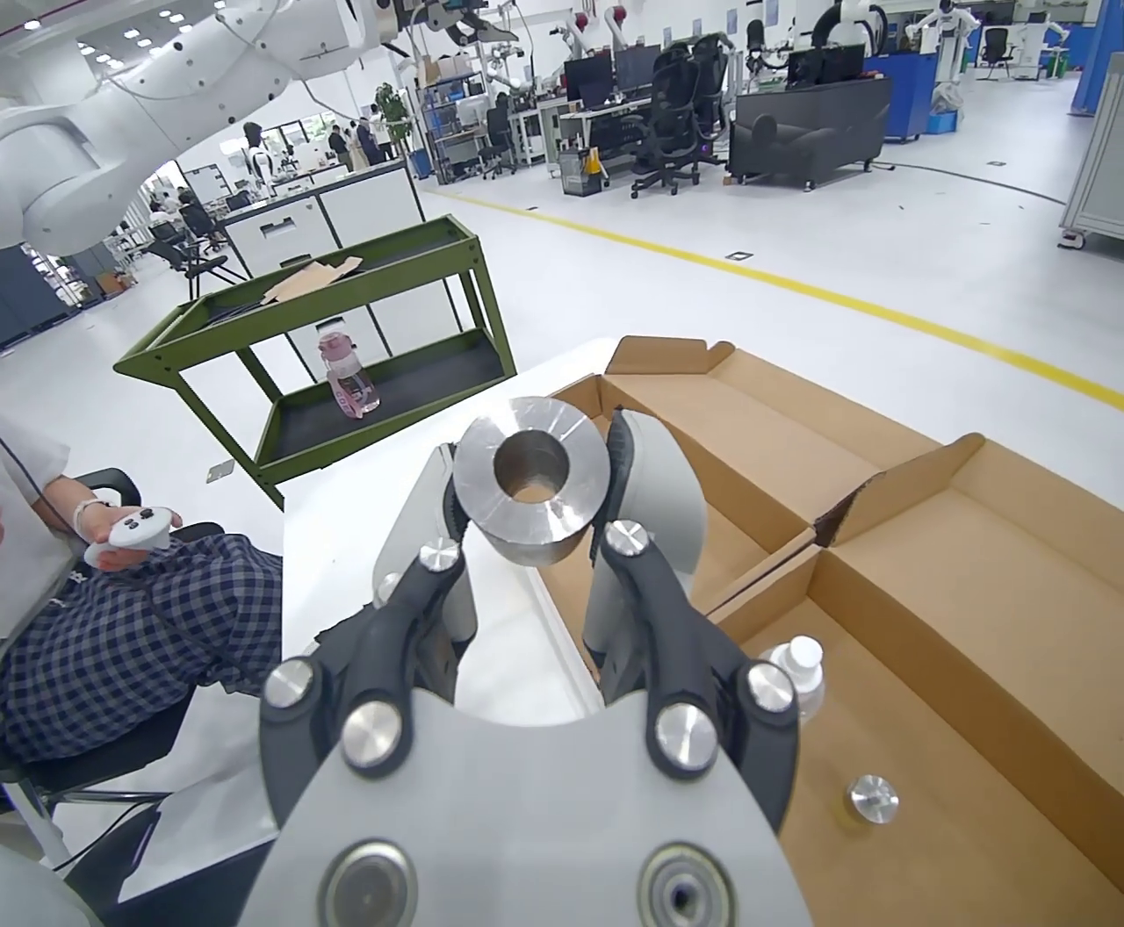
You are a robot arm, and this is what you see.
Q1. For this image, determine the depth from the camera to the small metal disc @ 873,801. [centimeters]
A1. 21.5

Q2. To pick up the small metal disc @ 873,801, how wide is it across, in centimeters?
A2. 2.9

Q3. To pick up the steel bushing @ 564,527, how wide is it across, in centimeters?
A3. 3.9

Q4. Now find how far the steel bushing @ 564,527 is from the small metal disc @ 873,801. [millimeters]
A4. 288

